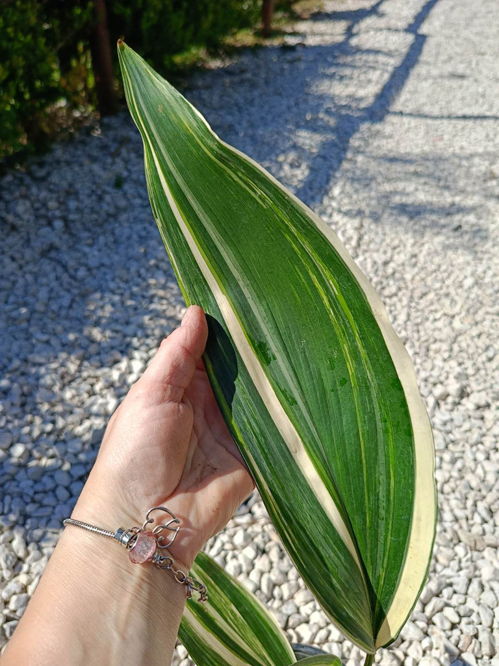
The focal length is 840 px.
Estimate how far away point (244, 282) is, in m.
0.40
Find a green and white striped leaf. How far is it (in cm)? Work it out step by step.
Pixel: (295, 364)
Edge pixels: (128, 47), (407, 616)
Size in the image = sqrt((407 - 128)**2 + (616 - 47)**2) = 634 px
Physical size ~ 29.0 cm
Distance = focal length * physical size / size in the image = 840 * 29.0 / 634 = 38.4 cm
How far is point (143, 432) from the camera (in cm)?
44.6
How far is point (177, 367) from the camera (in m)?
0.45
